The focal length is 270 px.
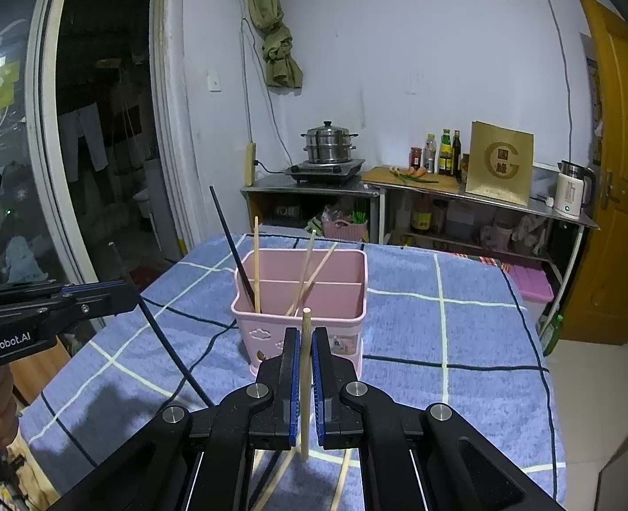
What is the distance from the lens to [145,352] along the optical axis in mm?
357

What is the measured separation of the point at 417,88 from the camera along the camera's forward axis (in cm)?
123.0

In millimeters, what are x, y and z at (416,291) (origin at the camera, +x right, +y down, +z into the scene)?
(188, 65, 468)

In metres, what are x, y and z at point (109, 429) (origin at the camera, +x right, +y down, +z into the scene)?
(-0.269, 0.227, 0.223)

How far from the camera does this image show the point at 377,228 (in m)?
1.24

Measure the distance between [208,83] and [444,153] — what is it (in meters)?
1.27

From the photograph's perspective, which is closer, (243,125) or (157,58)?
(157,58)

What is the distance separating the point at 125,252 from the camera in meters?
2.44

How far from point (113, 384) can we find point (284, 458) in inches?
11.16

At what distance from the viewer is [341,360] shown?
95 millimetres

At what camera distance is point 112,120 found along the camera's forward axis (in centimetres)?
208.6

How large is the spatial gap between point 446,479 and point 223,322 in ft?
1.40

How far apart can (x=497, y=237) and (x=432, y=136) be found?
65.6 centimetres

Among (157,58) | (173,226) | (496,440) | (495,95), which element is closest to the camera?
(496,440)

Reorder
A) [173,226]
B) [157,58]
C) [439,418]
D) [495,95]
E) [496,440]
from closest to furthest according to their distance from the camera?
[439,418]
[496,440]
[157,58]
[495,95]
[173,226]

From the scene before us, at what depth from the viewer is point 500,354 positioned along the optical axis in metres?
0.31

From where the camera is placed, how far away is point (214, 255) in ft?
2.12

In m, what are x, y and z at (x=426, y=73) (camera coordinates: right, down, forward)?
(0.633, -1.015, 1.159)

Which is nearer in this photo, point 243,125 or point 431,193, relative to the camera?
point 431,193

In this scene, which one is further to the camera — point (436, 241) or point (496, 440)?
point (436, 241)

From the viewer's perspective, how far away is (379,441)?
55 mm

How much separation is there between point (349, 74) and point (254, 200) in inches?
37.57

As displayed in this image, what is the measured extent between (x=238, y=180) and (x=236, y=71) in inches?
24.73
